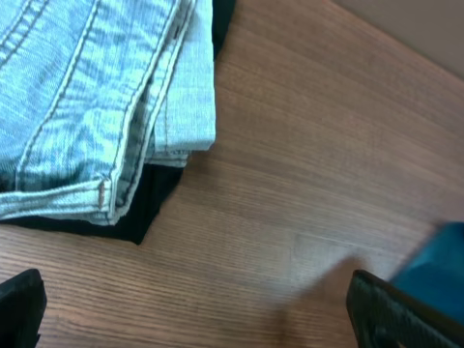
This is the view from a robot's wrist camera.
Input: What depth does the camera see the black cloth @ [146, 209] at?
Output: 20 cm
Input: Is the black cloth @ [146, 209] left or right of the robot hand?
Output: left
